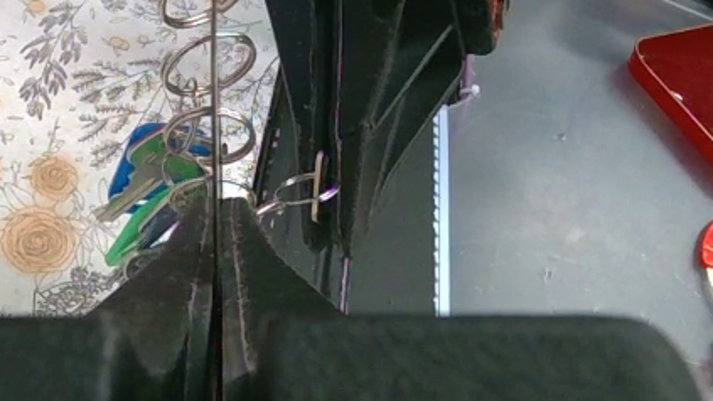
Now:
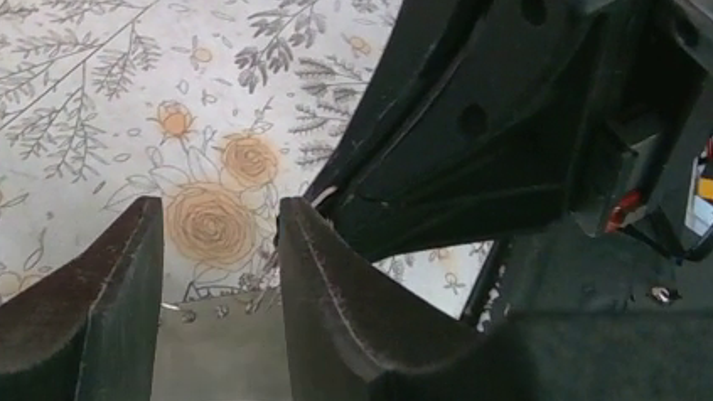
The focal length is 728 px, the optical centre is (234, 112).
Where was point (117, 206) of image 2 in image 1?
out of view
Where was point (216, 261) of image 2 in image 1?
[49, 267]
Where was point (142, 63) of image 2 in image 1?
out of view
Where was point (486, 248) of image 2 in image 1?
[250, 180]
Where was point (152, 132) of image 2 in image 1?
out of view
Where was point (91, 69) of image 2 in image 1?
out of view
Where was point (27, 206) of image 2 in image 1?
out of view
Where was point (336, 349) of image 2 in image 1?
on the gripper
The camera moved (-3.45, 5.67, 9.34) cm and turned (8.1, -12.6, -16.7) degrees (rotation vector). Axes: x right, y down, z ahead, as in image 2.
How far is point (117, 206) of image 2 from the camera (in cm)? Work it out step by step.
Same point in image 1: out of view, so can't triangulate
Estimated depth: about 29.3 cm
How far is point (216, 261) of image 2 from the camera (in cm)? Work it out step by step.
Same point in image 1: (49, 267)
Lens distortion: small
Without the rotation = (49, 267) rotated by (-8.1, 12.6, 16.7) degrees = (156, 332)
Disparity in y = 332 - 261 = 71 px
Pixels from centre = 332 - 112 = 220 px
Depth = (focal length * move down - pixels from centre * move ahead) / disparity = (728 * 5.67 - 220 * 9.34) / 71 = (4127.76 - 2054.8) / 71 = 2072.96 / 71 = 29.2 cm
